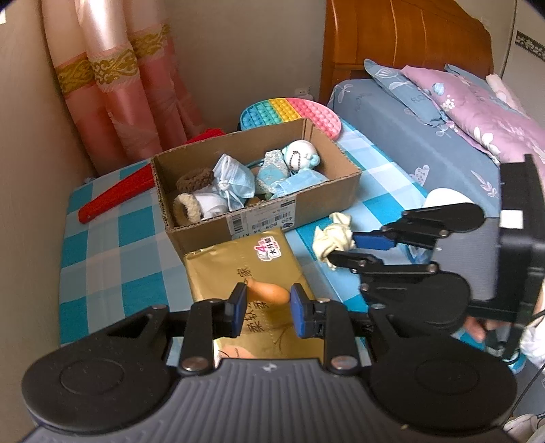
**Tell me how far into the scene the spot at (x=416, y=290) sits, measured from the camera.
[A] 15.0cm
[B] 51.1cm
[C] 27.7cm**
A

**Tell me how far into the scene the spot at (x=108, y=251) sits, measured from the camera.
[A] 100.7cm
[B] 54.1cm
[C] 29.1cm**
C

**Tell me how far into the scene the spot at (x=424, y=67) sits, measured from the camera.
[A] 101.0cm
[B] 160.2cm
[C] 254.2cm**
A

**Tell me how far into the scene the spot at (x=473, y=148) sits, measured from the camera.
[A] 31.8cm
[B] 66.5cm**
B

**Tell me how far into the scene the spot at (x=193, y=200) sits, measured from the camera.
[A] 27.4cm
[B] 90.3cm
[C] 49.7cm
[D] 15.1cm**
A

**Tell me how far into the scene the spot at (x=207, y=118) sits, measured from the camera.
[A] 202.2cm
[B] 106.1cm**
B

